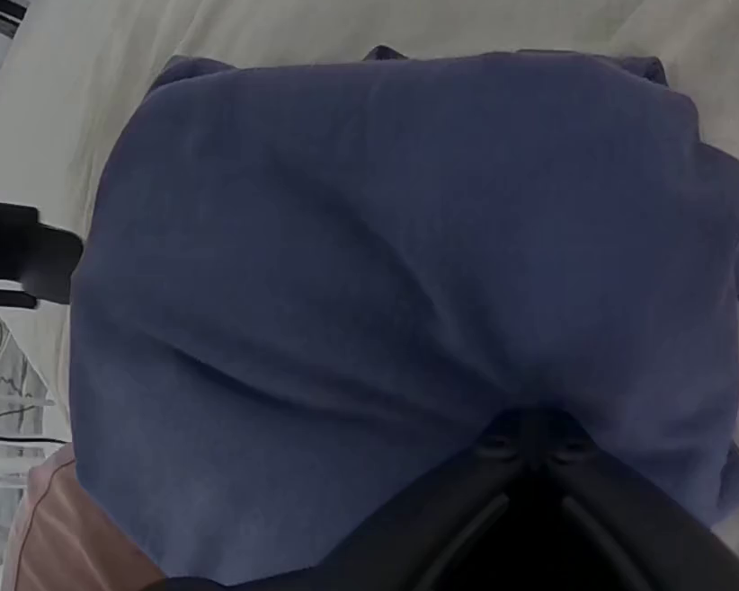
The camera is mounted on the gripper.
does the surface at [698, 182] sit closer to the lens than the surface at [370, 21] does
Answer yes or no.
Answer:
Yes
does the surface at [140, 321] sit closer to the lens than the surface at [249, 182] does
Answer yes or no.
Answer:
No
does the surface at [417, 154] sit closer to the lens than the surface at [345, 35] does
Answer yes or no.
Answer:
Yes
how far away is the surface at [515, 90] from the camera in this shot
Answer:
Roughly 9.5 centimeters
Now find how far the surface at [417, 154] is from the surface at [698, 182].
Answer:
Roughly 6.0 centimeters
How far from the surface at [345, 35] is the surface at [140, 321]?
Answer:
Roughly 13.1 centimeters
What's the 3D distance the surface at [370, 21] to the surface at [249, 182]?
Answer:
Roughly 9.9 centimeters
